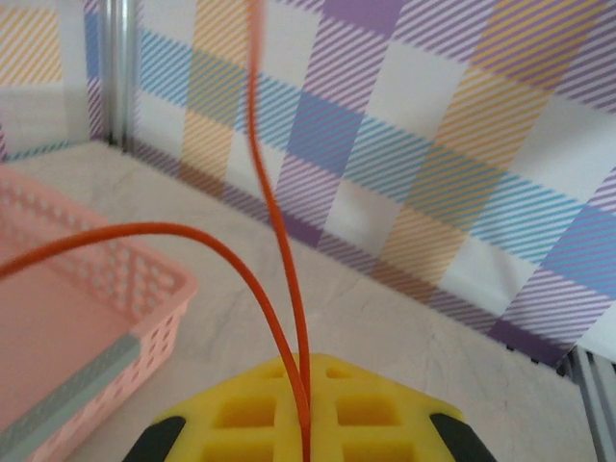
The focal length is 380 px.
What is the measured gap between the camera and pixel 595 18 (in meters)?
0.342

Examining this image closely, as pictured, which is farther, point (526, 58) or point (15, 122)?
point (15, 122)

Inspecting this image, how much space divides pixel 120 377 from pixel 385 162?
0.372m

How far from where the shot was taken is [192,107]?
565mm

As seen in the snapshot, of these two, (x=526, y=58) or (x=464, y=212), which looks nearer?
(x=526, y=58)

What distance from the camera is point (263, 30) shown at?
1.558 feet

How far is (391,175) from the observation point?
0.479 metres

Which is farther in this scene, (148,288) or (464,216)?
(464,216)

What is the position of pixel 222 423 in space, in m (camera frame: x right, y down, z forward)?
(-0.014, 0.034, 0.067)

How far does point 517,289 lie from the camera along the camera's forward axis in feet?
1.534

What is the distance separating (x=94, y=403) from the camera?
222 mm

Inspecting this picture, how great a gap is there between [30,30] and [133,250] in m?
0.372

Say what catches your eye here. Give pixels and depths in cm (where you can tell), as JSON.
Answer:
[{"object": "pink basket", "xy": [145, 279], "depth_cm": 28.7}, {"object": "orange cable", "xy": [145, 228]}]

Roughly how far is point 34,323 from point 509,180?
0.481 m

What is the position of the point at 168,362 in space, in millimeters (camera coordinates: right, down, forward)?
(-107, 104, 300)

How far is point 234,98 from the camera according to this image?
1.741 feet

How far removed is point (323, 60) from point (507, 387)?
416 millimetres

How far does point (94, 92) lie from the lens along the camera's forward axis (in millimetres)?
569
